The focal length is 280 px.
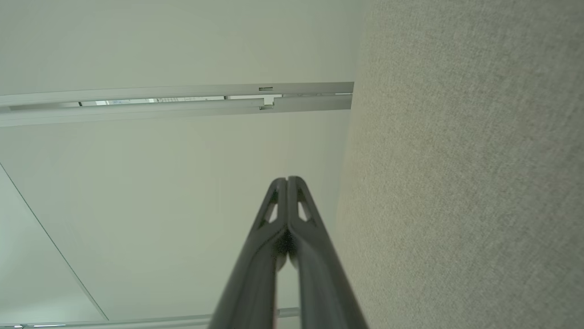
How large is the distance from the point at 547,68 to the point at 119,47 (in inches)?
27.10

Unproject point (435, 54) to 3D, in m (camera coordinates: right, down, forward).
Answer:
(0.099, -0.076, 0.196)

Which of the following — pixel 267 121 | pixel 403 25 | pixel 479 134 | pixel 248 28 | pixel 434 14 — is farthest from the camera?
pixel 267 121

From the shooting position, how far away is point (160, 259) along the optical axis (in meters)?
0.91

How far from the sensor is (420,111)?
217mm

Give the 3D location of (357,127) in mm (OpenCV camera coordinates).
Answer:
(84, -47, 364)

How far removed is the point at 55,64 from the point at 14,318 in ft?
3.55

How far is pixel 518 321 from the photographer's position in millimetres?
142

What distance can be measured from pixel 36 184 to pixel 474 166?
0.97 metres

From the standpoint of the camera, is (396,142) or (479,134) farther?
(396,142)

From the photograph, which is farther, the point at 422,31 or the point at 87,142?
the point at 87,142

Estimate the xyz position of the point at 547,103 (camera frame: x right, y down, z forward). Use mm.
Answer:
(112, -27, 125)

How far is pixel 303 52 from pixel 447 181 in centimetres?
51.6

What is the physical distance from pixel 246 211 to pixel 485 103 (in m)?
0.75

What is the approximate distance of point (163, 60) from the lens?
0.60 meters

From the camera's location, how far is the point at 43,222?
0.78 m

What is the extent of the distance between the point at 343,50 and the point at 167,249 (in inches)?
31.09

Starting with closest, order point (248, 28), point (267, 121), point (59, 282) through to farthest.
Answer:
point (248, 28)
point (267, 121)
point (59, 282)

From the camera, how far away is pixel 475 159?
0.542 ft

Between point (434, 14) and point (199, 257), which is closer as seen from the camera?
point (434, 14)

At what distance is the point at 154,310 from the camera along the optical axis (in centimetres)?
106.0

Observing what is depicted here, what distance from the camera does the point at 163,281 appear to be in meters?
0.97

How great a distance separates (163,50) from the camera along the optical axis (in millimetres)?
585
